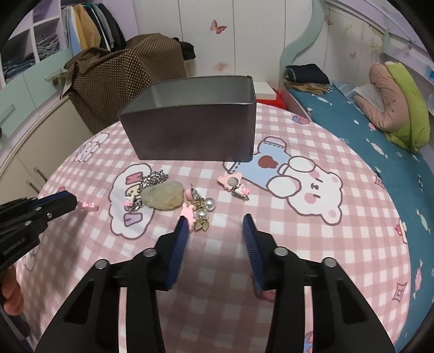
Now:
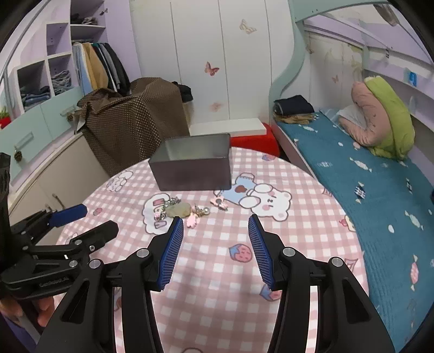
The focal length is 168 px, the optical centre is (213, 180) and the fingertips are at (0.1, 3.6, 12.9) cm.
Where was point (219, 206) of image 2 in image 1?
[233, 192]
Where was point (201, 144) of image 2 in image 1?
[205, 87]
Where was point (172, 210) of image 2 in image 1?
[152, 194]
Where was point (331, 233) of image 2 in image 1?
[388, 247]
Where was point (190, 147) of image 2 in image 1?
[188, 90]
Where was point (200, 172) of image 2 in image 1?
[203, 126]
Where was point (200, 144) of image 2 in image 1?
[203, 87]
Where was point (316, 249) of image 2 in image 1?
[374, 272]
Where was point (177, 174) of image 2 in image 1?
[164, 131]
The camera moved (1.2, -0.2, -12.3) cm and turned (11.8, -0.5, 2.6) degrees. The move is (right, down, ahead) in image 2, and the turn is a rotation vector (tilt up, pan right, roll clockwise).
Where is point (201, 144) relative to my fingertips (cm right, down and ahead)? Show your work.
Same point in image 1: (205, 87)
Lens distortion: too large to triangulate
Depth ≈ 35.1 cm
Right of the camera ≈ -2.7 cm
Down from the camera ≈ -7.7 cm
From the fingertips = (right, down, depth) - fingertips = (-2.7, -7.7, 35.1) - (0.1, 3.6, 12.9) = (-2.8, -11.3, 22.2) cm
If I closed now, would that point be between the fingertips? no
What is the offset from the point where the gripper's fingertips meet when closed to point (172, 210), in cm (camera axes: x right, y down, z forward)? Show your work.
Same point in image 1: (152, 194)
Lens distortion: small
With the camera's turn undone = (152, 194) rotated by (-11.8, 0.5, -2.6) degrees = (153, 233)
Parallax in y = 233 - 210 = 23 px
Pixels from centre = 233 - 180 = 53 px
Depth = (focal length * move down - pixels from centre * move ahead) / parallax = (168 * (-0.2) - 53 * (-12.3)) / 23 = (-33.6 - (-651.9)) / 23 = 618.3 / 23 = 26.9 cm
Right of the camera ≈ -6.8 cm
Down from the camera ≈ 4.9 cm
From the fingertips = (right, down, depth) - fingertips = (-6.8, 4.9, 26.9) - (0.1, 3.6, 12.9) = (-6.9, 1.3, 14.0) cm
If I closed now, would that point be between the fingertips? no
